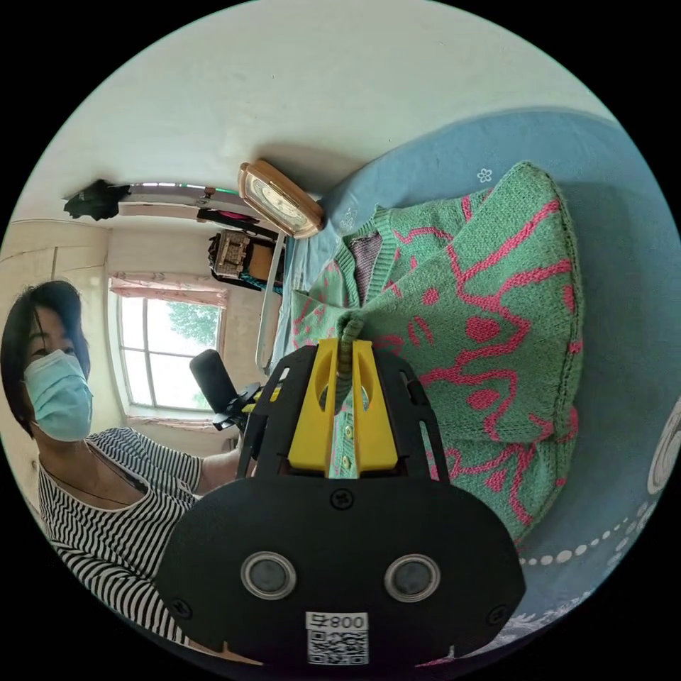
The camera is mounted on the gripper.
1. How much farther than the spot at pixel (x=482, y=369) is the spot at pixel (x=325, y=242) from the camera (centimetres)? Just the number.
47.2
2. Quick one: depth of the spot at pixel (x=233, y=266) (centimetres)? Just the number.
203.3
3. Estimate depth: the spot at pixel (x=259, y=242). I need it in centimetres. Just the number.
221.0
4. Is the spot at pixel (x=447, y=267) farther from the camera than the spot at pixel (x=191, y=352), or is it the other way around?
spot at pixel (x=191, y=352)
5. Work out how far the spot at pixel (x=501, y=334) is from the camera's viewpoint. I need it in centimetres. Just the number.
15.0
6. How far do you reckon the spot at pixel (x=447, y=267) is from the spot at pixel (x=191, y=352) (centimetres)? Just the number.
418.8
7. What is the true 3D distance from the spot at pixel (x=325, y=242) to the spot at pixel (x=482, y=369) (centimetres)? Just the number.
64.4
